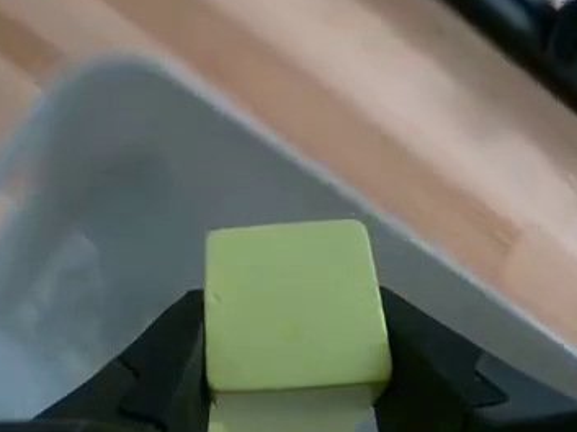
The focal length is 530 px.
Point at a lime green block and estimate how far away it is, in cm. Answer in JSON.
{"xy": [295, 315], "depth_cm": 9.0}
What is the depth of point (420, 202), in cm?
23.6
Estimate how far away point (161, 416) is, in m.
0.061
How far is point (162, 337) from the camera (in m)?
0.082
